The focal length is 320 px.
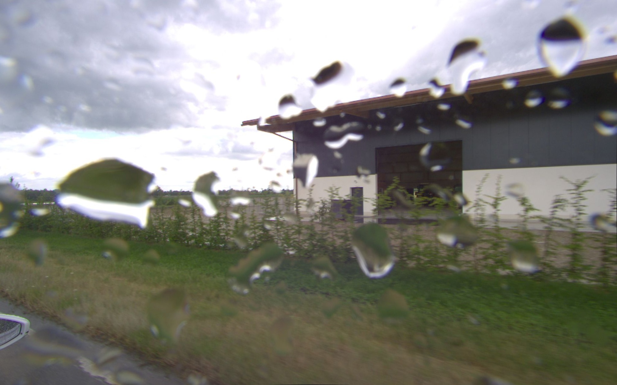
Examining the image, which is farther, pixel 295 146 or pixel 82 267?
pixel 295 146

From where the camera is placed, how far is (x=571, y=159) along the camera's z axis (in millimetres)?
17956

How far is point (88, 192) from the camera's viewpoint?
575 inches

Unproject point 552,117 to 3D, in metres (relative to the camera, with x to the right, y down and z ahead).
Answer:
(14.17, -4.51, 18.35)

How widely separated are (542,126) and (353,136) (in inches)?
474

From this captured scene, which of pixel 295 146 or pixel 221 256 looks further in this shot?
pixel 295 146

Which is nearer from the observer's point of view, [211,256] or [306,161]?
[211,256]

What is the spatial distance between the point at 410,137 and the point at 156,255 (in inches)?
727

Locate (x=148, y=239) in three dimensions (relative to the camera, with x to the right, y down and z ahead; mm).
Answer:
(-6003, 1498, 11850)

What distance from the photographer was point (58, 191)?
16349mm

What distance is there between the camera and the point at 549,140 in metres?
18.4

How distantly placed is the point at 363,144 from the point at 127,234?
17.5 m

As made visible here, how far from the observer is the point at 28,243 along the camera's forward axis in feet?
44.2

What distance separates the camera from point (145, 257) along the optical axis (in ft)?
31.8

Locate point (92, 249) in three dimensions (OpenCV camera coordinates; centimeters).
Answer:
(-780, 177, 1135)

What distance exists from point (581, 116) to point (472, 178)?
6313mm

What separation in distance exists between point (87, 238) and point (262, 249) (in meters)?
9.10

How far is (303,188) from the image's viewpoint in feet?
89.7

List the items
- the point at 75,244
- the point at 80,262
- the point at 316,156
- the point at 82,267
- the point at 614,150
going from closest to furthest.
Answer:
the point at 82,267
the point at 80,262
the point at 75,244
the point at 614,150
the point at 316,156

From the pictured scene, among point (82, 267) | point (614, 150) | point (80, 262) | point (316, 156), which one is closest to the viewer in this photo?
point (82, 267)

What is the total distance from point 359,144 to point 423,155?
21.8 meters

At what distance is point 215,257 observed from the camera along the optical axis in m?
8.89

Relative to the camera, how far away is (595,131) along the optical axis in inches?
684
